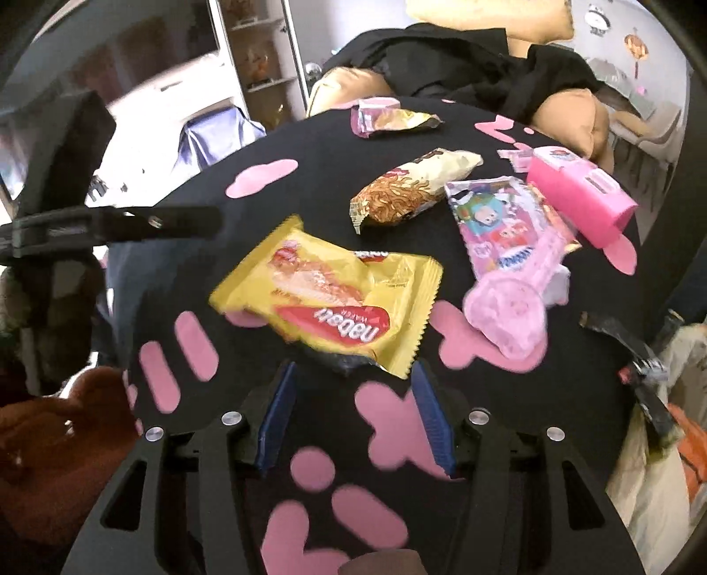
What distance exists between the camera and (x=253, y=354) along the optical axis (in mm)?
149

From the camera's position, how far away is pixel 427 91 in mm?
466

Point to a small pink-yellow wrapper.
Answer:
(389, 120)

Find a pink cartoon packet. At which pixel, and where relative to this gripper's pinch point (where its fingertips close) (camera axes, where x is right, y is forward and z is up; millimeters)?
[498,224], offset (96, 31, 85)

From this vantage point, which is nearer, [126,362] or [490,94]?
[126,362]

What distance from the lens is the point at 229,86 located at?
1170 millimetres

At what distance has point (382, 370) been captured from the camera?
0.137 metres

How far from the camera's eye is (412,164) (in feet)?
0.694

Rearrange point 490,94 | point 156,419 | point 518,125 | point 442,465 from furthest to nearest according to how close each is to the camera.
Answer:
point 490,94, point 518,125, point 156,419, point 442,465

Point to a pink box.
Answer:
(579, 190)

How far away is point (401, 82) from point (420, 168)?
1.621 ft

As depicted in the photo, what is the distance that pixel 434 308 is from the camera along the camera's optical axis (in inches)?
6.13

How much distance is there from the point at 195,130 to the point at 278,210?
64.51 inches

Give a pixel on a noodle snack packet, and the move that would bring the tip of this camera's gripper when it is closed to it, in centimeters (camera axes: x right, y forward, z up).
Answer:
(411, 190), offset (4.1, 5.8, 11.5)

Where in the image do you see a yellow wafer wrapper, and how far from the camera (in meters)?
[336,300], 0.153 meters

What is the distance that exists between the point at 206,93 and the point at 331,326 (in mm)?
1840

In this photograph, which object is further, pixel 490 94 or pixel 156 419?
pixel 490 94

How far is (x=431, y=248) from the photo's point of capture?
0.185 metres

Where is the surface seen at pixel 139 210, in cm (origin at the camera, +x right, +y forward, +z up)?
(-11.1, 10.4, 4.5)

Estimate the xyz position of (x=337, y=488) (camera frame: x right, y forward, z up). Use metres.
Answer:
(-0.007, 0.103, -0.088)

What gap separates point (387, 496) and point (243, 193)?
0.292 metres

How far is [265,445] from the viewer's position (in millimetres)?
69
